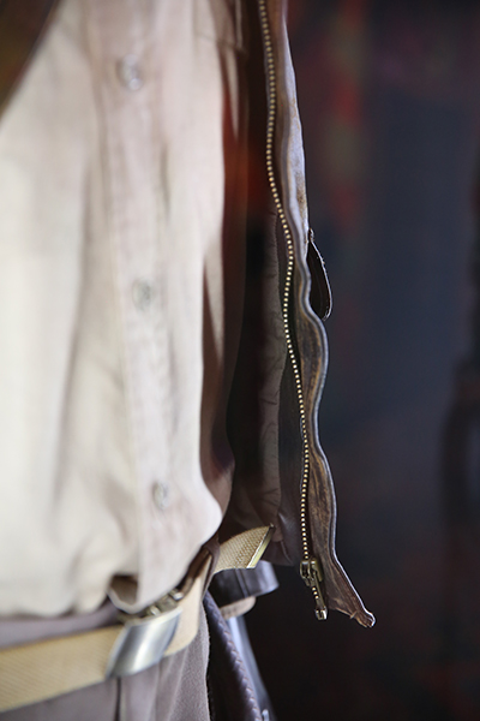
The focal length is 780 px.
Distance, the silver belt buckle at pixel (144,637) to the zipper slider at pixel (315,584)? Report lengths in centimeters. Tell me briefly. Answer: ~11.6 cm
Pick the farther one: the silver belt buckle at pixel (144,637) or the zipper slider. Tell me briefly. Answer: The zipper slider is further.
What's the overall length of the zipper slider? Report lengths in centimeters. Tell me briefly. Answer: Best guess, 3.7 cm.
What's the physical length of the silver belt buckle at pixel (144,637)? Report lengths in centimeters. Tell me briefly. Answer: That's around 5.1 cm.
